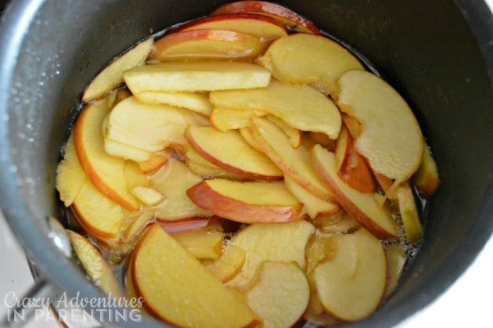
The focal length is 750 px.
**Question:** Give me the range from the camera to the spot at (x=227, y=260). In centimetres, please.
**Answer:** approx. 34.5 cm

**Question:** quick q: the apple slice seen at (x=196, y=77) under 30 cm from the cam?
**Answer:** no

**Question:** Please report the distance between the lens and the spot at (x=405, y=192). In centimetres, please.
**Answer:** approx. 36.0 cm

**Question:** Say how far the spot at (x=349, y=149) is from the apple slice seen at (x=196, y=77). In centimetres, please.
**Answer:** approx. 8.2 cm

**Question:** How far does the spot at (x=227, y=260) sit from the spot at (x=405, y=192) (centimetres)?
**Answer:** approx. 9.2 cm

**Question:** Distance of the spot at (x=349, y=149) from the lens (centimetres)?
**Answer:** approx. 36.0 cm

**Question:** Work out how far the spot at (x=124, y=92) is from the camera's viewpoint. In centimetres, please.
**Answer:** approx. 38.3 cm

